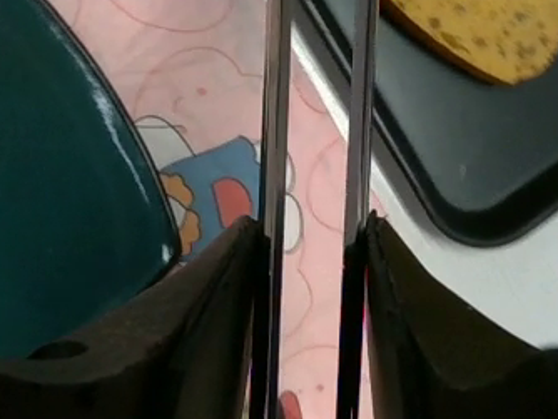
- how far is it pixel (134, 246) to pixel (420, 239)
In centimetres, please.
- It comes to 14.3 cm.
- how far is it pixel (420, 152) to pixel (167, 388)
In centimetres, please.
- It comes to 27.8 cm.
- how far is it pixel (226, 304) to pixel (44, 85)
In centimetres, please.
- It comes to 21.2 cm.
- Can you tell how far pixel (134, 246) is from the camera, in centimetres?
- Roughly 29.8 cm from the viewpoint.
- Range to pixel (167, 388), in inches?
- It's roughly 2.9 in from the lens.
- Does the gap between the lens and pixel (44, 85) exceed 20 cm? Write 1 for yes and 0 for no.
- 1
